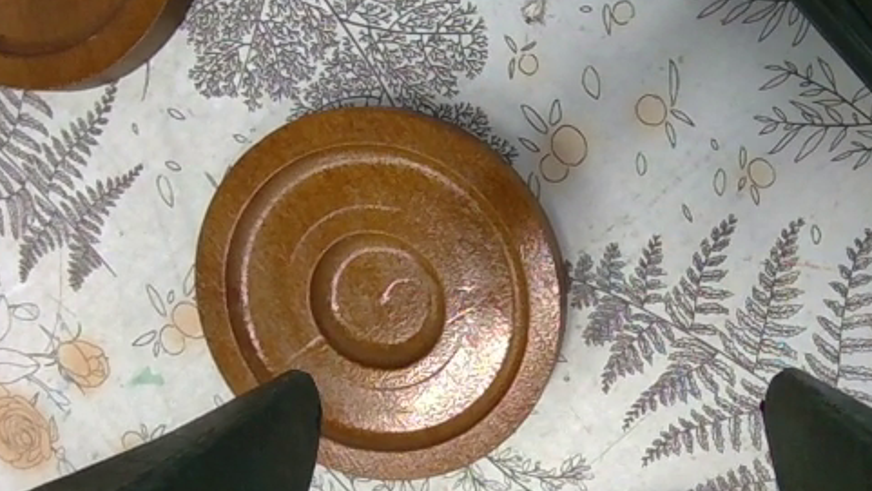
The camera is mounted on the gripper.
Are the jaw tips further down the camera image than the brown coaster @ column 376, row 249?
yes
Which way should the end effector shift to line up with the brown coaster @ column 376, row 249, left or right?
left
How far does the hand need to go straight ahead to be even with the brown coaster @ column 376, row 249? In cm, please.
~7 centimetres
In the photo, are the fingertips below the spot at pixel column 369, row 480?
no
